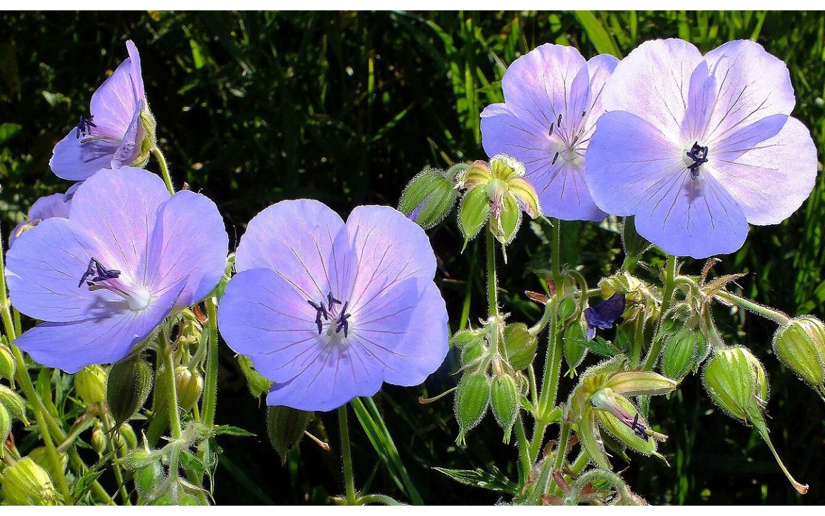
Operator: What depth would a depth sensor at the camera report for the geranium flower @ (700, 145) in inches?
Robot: Maybe 8.9in.
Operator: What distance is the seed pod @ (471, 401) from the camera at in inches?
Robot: I'd say 8.3in.
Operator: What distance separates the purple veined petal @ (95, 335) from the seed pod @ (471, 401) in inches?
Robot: ~2.5in
